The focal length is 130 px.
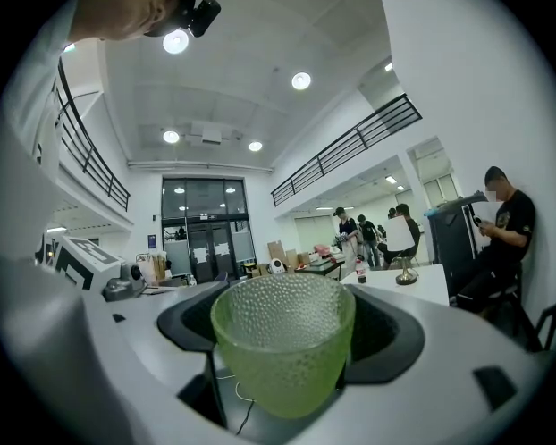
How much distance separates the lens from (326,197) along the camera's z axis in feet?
15.21

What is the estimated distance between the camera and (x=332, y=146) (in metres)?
3.52

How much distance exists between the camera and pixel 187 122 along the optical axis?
11.519ft

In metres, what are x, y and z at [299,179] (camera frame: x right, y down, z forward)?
(0.773, -1.613, 4.857)

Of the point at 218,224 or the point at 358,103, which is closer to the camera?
the point at 358,103

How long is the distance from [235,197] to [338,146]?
14.655ft

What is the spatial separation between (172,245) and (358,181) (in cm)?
638.9

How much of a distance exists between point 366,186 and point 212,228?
227.81 inches

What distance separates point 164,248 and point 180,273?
1029 millimetres

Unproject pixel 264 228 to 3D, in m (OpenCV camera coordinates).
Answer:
(-0.605, 0.254, 5.894)

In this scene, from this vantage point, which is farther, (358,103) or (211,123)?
(211,123)

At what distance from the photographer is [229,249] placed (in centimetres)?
518.1

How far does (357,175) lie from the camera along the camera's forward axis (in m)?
2.92

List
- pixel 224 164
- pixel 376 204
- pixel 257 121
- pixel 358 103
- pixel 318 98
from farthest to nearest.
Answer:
pixel 376 204 → pixel 224 164 → pixel 257 121 → pixel 318 98 → pixel 358 103

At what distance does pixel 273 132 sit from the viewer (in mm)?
4852

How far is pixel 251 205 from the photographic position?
5820 millimetres

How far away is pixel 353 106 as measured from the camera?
2.72m
